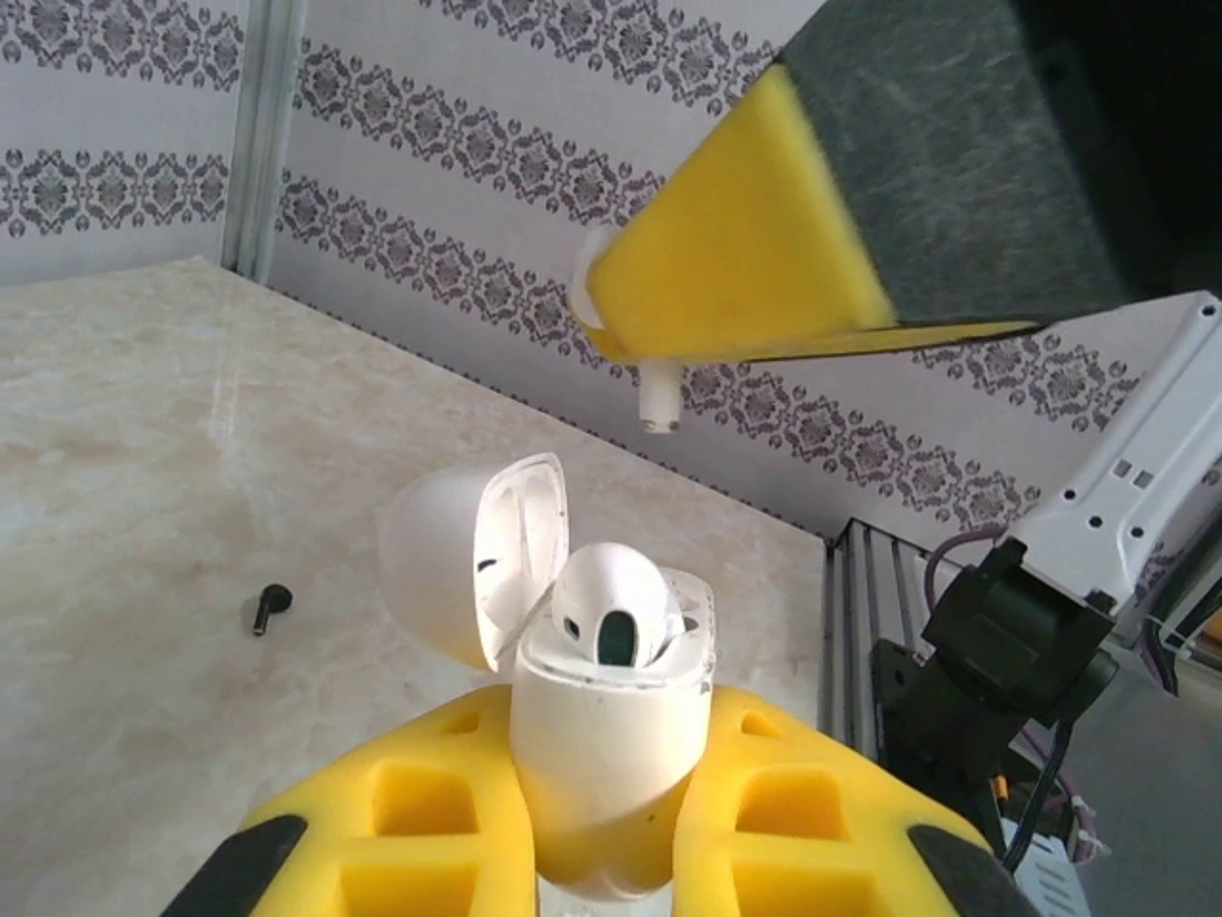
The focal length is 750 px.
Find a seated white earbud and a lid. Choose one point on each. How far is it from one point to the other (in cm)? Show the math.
Seated white earbud: pixel (613, 602), depth ≈ 7.2 cm
Lid: pixel (472, 549), depth ≈ 7.3 cm
Gap across the image ≈ 1.4 cm
Depth gap = 7.3 - 7.2 = 0.1 cm
Distance = √(gap across the image² + depth gap²) = √(1.4² + 0.1²) = 1.4 cm
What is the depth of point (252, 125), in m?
0.783
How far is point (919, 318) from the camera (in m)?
0.094
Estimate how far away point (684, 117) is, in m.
0.684
